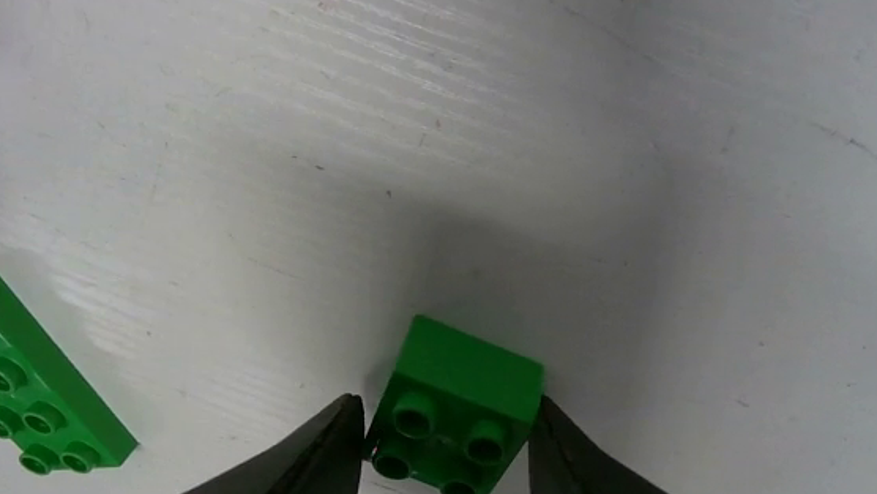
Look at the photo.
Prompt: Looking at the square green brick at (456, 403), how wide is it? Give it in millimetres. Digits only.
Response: 32

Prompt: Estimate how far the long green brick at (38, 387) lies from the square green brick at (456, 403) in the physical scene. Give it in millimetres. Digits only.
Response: 119

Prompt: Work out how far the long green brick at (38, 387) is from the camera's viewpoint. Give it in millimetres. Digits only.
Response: 163

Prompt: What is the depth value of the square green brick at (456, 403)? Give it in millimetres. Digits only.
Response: 126

